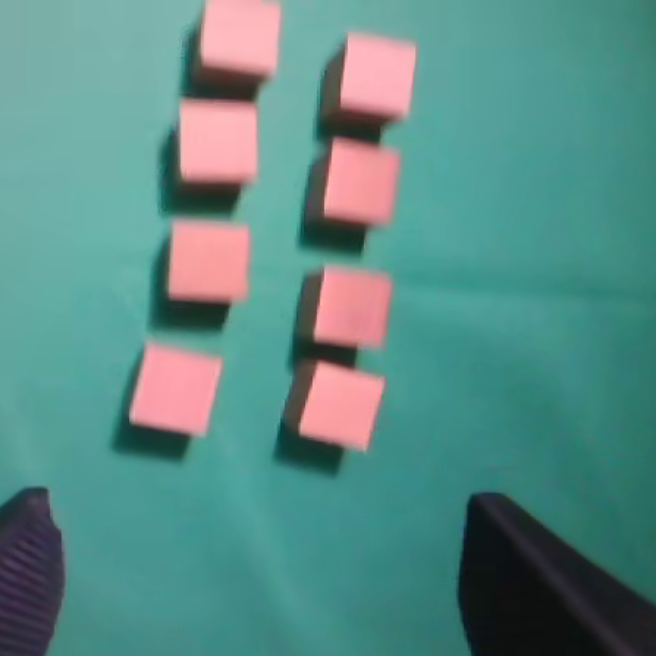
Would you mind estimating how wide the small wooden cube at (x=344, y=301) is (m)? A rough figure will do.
The small wooden cube at (x=344, y=301) measures 0.04 m across.
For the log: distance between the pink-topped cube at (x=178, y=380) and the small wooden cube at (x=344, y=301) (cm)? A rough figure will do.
The straight-line distance between the pink-topped cube at (x=178, y=380) and the small wooden cube at (x=344, y=301) is 7 cm.
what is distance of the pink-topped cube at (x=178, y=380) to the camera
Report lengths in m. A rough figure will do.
Measured from the camera, the pink-topped cube at (x=178, y=380) is 0.28 m away.
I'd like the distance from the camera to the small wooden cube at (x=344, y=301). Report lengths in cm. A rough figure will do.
Along the camera's viewing axis, the small wooden cube at (x=344, y=301) is 29 cm out.
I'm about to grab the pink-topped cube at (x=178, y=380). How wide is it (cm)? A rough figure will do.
The pink-topped cube at (x=178, y=380) is roughly 3 cm across.
